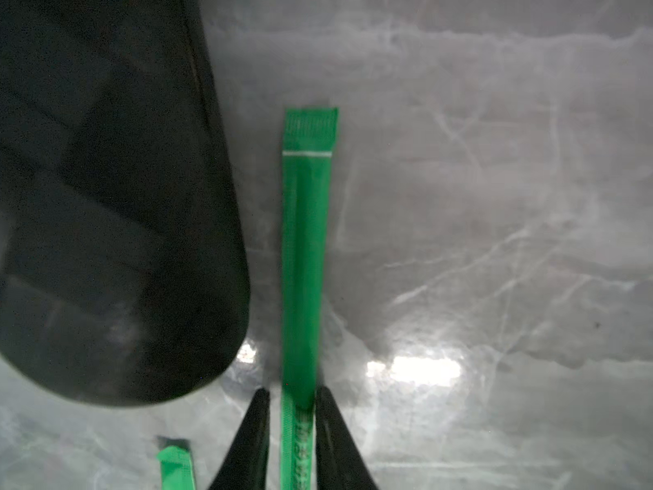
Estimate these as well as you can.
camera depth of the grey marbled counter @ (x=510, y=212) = 7.8 centimetres
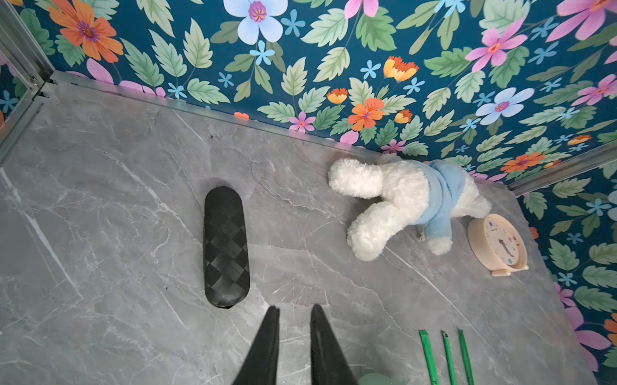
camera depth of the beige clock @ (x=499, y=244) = 49.2 centimetres
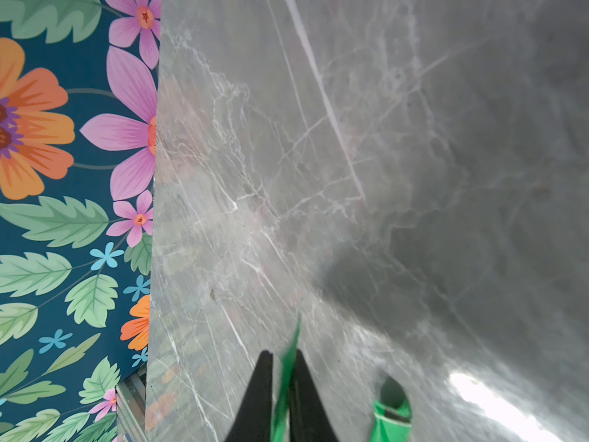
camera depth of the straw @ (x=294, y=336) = 12.4 centimetres
